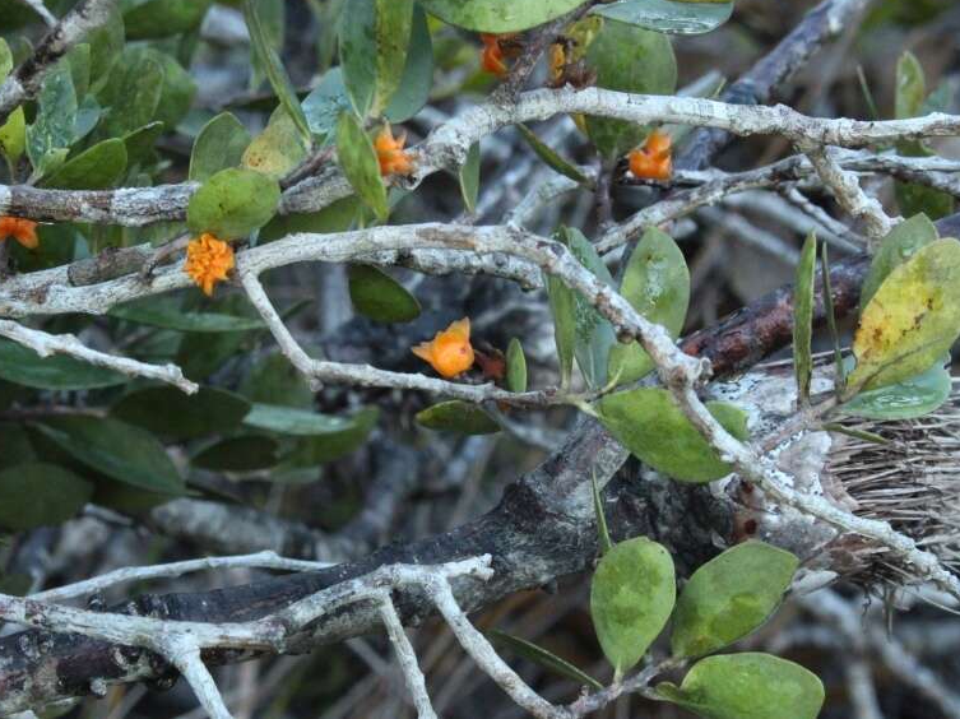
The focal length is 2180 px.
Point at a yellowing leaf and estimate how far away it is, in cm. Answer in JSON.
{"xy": [914, 316], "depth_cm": 48.5}
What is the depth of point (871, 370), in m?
0.491
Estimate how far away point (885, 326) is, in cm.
48.8
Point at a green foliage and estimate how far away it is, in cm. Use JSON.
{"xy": [668, 432], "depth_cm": 48.4}
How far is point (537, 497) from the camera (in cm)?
57.6
